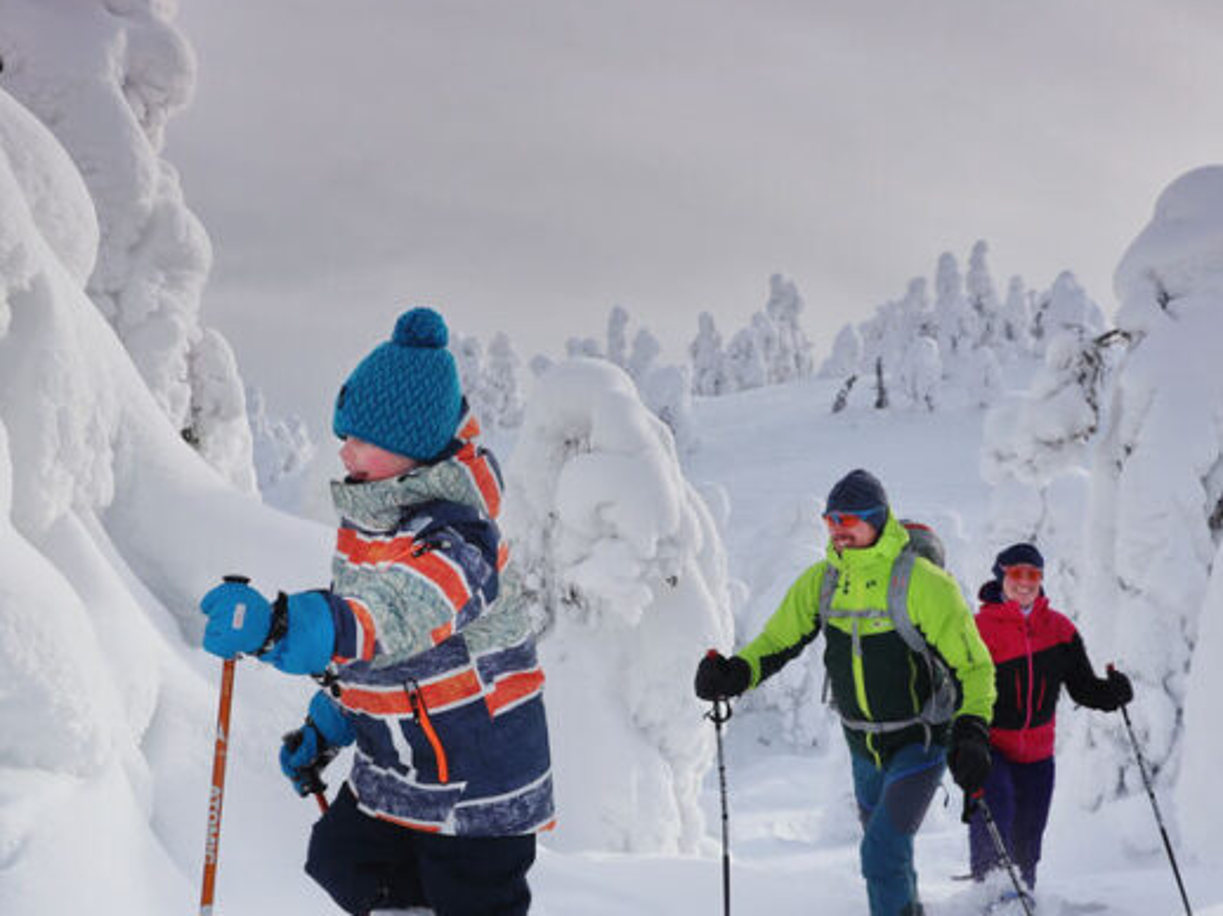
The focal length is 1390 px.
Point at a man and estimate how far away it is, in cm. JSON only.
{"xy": [881, 683], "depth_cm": 483.7}
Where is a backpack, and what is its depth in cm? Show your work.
Position in the image: (903, 629)
Opposite edges: (903, 522), (919, 723)
Size in the image = √((919 - 903)² + (723 - 522)²) = 202 px
Real size ≈ 69.7 cm
Depth = focal length × real size / size in the image = 1390 × 69.7 / 202 = 479.6 cm
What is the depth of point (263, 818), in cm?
631.8
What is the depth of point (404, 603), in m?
2.981
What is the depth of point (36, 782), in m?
4.924
